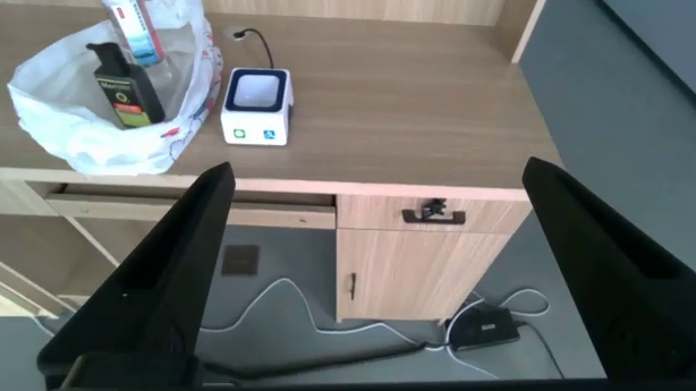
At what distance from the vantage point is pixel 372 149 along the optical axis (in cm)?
60.3

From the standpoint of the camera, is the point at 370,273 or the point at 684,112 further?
the point at 684,112

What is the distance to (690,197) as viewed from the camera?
5.120ft

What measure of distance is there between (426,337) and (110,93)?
3.445 feet

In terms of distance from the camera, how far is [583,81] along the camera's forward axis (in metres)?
1.940

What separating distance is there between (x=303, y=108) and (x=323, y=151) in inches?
4.22

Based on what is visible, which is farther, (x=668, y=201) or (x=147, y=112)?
(x=668, y=201)

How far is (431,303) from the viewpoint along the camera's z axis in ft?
3.261

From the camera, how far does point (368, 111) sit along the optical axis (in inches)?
25.79

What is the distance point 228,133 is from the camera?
1.885ft

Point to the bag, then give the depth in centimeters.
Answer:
(87,125), 47.6 centimeters

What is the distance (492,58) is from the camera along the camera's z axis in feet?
2.497

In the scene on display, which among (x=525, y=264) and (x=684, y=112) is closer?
(x=525, y=264)

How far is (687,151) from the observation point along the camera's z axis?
1.712 meters

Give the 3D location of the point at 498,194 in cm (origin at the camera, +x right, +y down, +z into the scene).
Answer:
(23.2, -0.2, 56.9)

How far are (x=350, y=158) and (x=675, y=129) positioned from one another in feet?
6.611

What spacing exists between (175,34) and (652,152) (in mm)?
2008

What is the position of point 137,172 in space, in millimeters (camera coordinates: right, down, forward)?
(-309, -33, 539)
